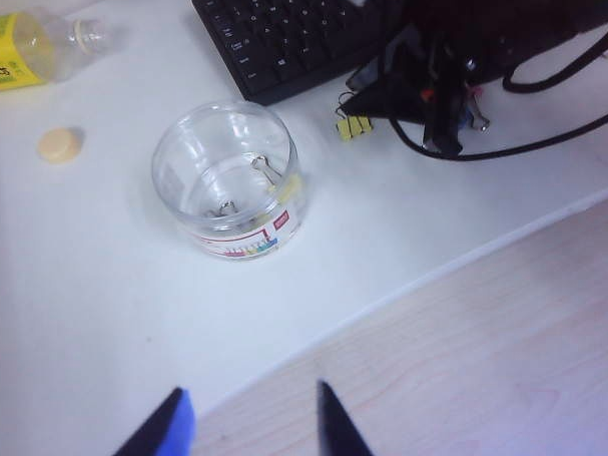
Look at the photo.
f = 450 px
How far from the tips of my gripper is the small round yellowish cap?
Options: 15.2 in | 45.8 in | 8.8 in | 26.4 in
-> 15.2 in
